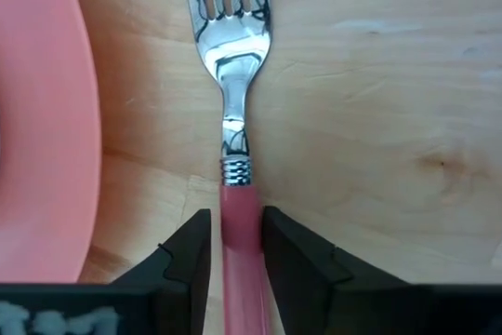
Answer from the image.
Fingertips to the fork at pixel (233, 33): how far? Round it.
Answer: 6 cm in a straight line.
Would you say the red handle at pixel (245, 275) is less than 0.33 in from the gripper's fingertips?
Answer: No
